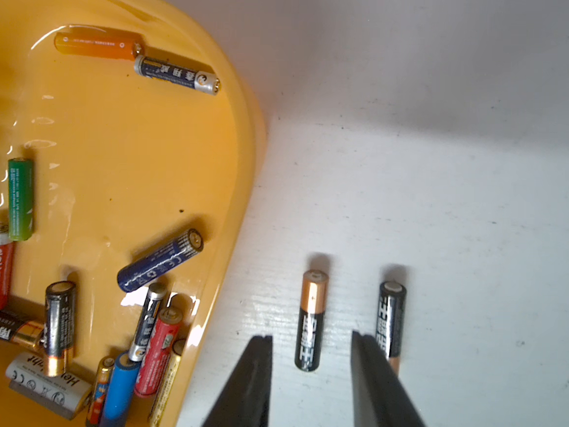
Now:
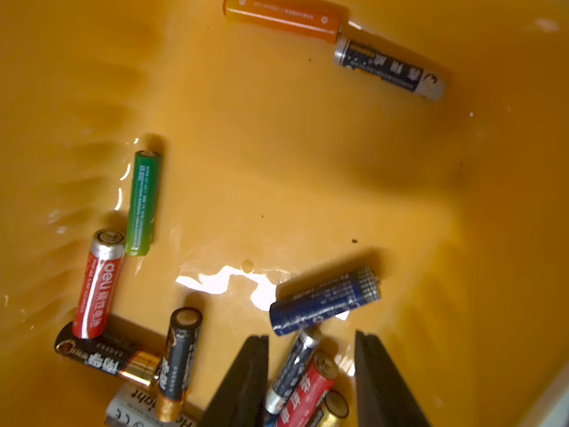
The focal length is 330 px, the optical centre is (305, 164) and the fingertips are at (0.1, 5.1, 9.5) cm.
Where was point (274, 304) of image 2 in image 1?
[123, 268]
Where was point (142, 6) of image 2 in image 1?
out of view
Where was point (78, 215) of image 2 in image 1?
out of view
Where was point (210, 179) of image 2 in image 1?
[69, 175]
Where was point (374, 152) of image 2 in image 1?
[182, 138]
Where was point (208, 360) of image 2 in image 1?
[83, 322]
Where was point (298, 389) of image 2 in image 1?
[150, 337]
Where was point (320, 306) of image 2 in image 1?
[153, 263]
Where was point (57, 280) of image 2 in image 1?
out of view
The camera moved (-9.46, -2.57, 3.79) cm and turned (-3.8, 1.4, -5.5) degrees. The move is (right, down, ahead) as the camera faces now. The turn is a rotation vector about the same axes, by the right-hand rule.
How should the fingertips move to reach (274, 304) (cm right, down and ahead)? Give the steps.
Same point in image 1: (123, 268)
Lens distortion: small
With the camera's turn undone = (123, 268) rotated by (3.8, -1.4, 5.5) degrees = (107, 228)
Disparity in x = 107 − 274 = -167 px
Pixels from centre = 107 − 305 = -198 px
Depth = (focal length × move right − pixels from centre × move ahead) / disparity = (330 × (-9.46) − (-198) × 3.79) / (-167) = (-3121.8 − (-750.42)) / (-167) = -2371.38 / (-167) = 14.2 cm
Right of the camera ≈ -1.3 cm
Down from the camera ≈ 5.6 cm
From the fingertips = (right, down, depth) − fingertips = (-1.3, 5.6, 14.2) − (0.1, 5.1, 9.5) = (-1.4, 0.5, 4.7) cm
Would the fingertips close on that exact spot? no
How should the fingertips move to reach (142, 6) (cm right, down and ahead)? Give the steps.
Same point in image 1: out of view, so can't triangulate
Estimated depth ≈ 11.6 cm
Right of the camera ≈ -5.7 cm
Down from the camera ≈ -5.2 cm
From the fingertips = (right, down, depth) − fingertips = (-5.7, -5.2, 11.6) − (0.1, 5.1, 9.5) = (-5.8, -10.3, 2.1) cm
Would the fingertips close on that exact spot? no
